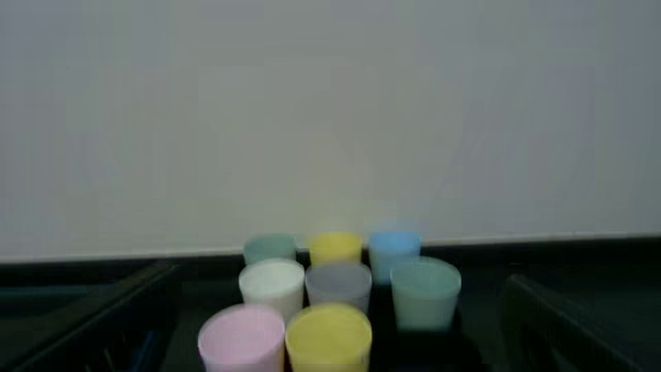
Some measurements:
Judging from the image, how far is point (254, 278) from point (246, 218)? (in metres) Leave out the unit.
0.134
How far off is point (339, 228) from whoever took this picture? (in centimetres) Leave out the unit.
51.2
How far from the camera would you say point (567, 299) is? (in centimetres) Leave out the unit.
45.4
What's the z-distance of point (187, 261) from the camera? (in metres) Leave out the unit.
0.522
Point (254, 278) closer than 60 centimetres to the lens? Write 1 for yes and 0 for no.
1
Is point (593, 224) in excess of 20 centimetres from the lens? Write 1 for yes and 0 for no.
1
